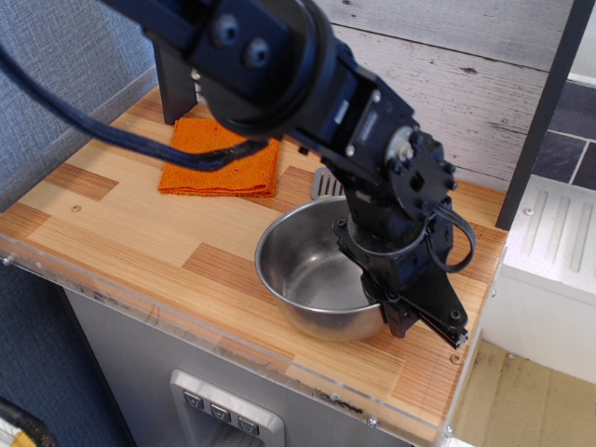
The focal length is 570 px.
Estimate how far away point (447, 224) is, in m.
0.305
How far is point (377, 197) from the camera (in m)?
0.257
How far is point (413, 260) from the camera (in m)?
0.304
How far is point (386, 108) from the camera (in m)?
0.213
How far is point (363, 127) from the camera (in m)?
0.208
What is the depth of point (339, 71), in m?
0.193
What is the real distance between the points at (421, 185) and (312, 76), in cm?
10.7
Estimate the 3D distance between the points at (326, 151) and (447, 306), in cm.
14.1
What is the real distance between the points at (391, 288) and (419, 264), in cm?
2.1
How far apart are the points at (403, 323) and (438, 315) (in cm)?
3.5
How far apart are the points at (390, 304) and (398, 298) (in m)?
0.006
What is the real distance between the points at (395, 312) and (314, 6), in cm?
20.3
